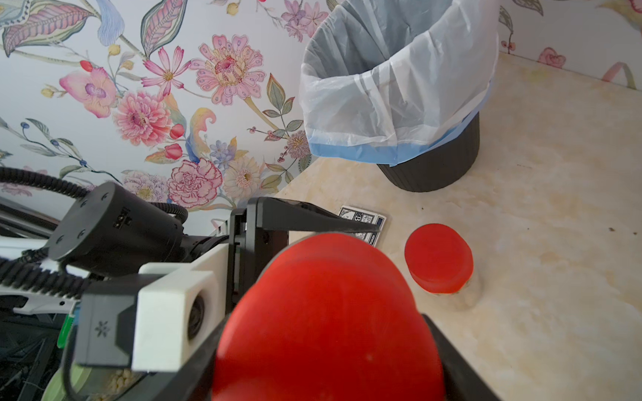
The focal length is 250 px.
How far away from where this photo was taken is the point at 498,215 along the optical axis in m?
0.380

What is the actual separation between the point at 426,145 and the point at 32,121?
2.407 feet

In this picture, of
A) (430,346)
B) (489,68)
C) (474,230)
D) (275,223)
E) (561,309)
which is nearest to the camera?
(430,346)

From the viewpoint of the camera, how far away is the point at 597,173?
33.5cm

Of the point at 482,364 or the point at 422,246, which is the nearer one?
the point at 422,246

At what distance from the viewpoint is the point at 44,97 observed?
48.0cm

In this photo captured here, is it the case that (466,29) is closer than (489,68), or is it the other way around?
(466,29)

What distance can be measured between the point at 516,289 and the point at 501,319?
0.137ft

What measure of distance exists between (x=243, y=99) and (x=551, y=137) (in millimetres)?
609

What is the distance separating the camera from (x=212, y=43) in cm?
51.6

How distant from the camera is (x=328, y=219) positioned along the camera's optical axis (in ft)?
0.594

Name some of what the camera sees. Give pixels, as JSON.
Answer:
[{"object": "small card box", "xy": [362, 217]}]

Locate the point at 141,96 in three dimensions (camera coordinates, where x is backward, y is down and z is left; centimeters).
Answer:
(-53.1, -20.7, 38.4)

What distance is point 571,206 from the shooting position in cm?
33.5

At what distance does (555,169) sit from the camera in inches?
14.40

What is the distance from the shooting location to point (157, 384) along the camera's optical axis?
0.147m

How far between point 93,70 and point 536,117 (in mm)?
816

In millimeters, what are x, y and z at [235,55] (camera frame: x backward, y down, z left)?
(-543, -298, 188)
